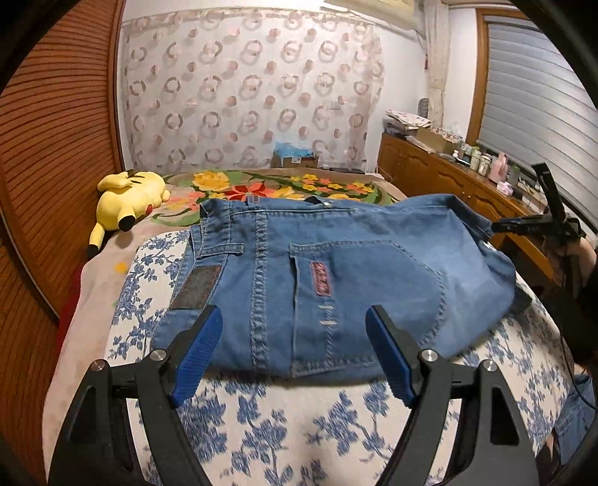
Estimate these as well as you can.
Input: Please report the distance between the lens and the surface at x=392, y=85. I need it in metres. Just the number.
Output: 1.628
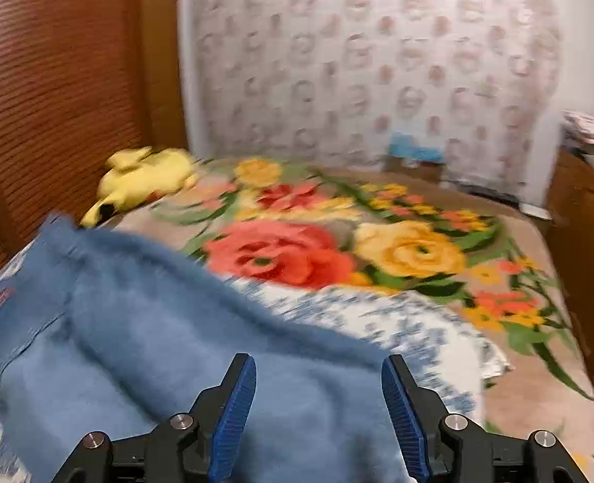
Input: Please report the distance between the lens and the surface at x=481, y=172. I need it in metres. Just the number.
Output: 1.658
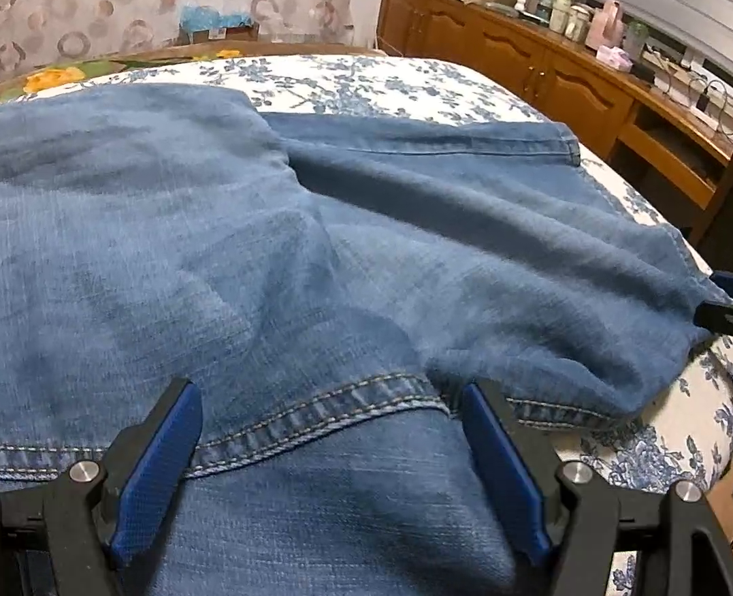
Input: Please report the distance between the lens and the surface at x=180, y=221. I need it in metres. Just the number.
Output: 0.144
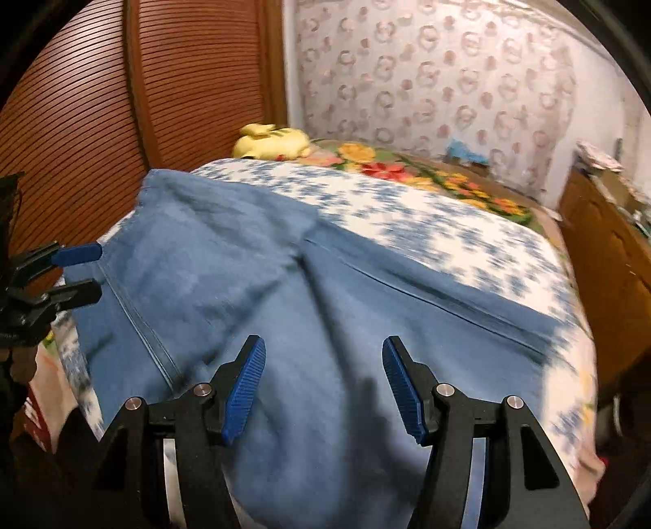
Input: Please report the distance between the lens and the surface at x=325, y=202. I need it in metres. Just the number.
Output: 0.324
